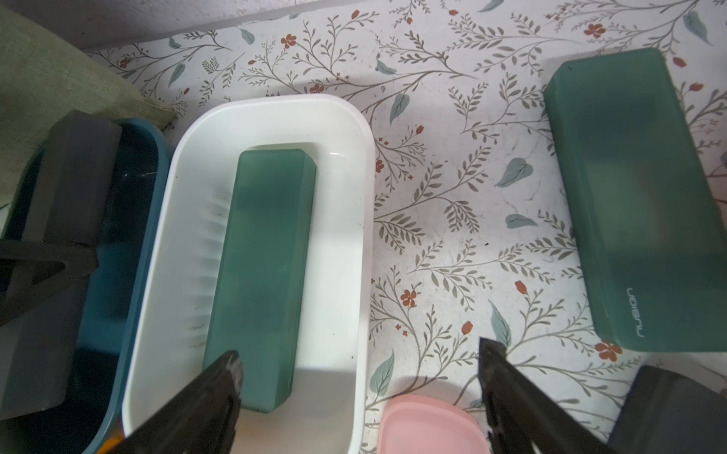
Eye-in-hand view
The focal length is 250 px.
(1) Measure the white bin located at (316, 123) to the green case located at (258, 295), straight line.
Solution: ~140 mm
(2) How wide is the green case located at (258, 295), for grasping purposes?
Solution: ~72 mm
(3) How far does the white bin located at (316, 123) lie from the point of view of this shot?
Solution: ~211 mm
